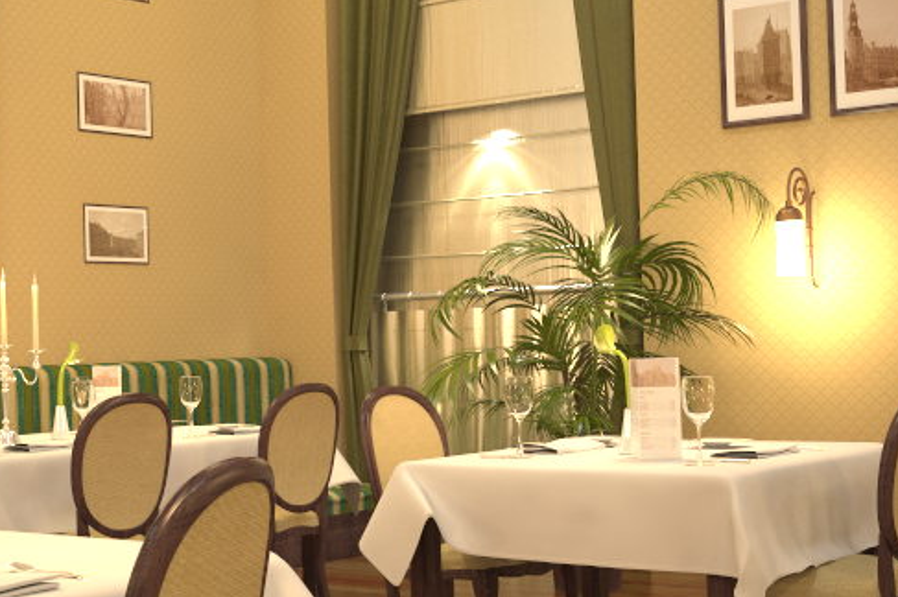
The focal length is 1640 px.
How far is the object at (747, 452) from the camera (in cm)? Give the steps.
Edges: (708, 455), (798, 451)
Actual size ≈ 25.1 cm
Apparent size = √((798 - 708)² + (455 - 451)²) = 90 px
Depth = focal length · actual size / apparent size = 1640 · 25.1 / 90 = 457.4 cm
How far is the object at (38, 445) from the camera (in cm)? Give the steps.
Edges: (3, 449), (72, 445)
Actual size ≈ 23.9 cm
Apparent size = √((72 - 3)² + (449 - 445)²) = 69 px
Depth = focal length · actual size / apparent size = 1640 · 23.9 / 69 = 568.1 cm
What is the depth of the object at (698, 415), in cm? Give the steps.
Edges: (698, 375), (698, 467)
Actual size ≈ 23.8 cm
Apparent size = 467 - 375 = 92 px
Depth = focal length · actual size / apparent size = 1640 · 23.8 / 92 = 424.3 cm
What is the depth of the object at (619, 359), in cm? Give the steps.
Edges: (595, 326), (626, 405)
Actual size ≈ 24.6 cm
Apparent size = √((626 - 595)² + (405 - 326)²) = 85 px
Depth = focal length · actual size / apparent size = 1640 · 24.6 / 85 = 474.6 cm
